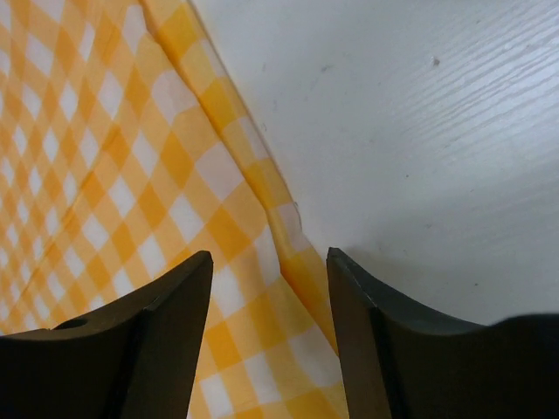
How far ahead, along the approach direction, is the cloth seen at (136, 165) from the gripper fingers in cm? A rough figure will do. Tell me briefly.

Around 9 cm to go.

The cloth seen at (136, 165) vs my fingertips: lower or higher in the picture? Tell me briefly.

In the picture, the cloth seen at (136, 165) appears higher than the fingertips.

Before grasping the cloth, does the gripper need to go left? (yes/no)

yes

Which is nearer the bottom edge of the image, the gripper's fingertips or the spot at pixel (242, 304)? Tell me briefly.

The spot at pixel (242, 304) is nearer the bottom of the image than the gripper's fingertips.

